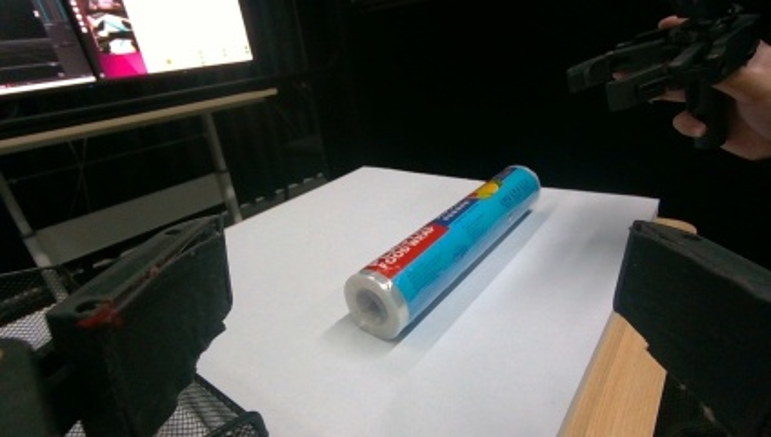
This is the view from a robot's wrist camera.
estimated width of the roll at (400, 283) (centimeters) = 6.1
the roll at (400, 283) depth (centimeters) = 30.3
